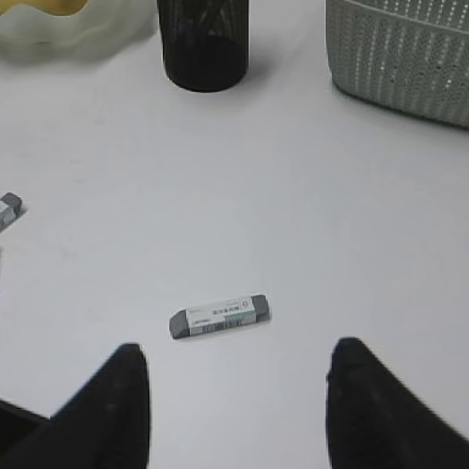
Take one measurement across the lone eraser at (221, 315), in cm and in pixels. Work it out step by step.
Actual size ≈ 6.4 cm
Endpoints: (170, 327), (269, 305)
Size in the image = √((269 − 170)² + (327 − 305)²) = 101 px
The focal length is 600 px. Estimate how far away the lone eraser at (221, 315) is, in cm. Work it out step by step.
Depth = focal length × actual size / size in the image = 600 × 6.4 / 101 = 38.0 cm
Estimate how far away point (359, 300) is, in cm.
39.8
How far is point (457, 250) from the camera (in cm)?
42.4
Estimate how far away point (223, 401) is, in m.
0.355
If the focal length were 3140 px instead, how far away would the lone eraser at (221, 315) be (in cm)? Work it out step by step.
Depth = focal length × actual size / size in the image = 3140 × 6.4 / 101 = 199.0 cm
